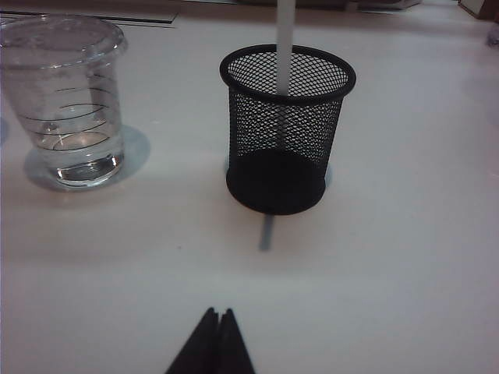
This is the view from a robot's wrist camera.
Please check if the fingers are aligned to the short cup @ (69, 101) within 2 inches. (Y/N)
N.

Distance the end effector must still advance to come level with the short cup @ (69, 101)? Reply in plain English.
The gripper's remaining advance to be level with the short cup @ (69, 101) is 159 millimeters.

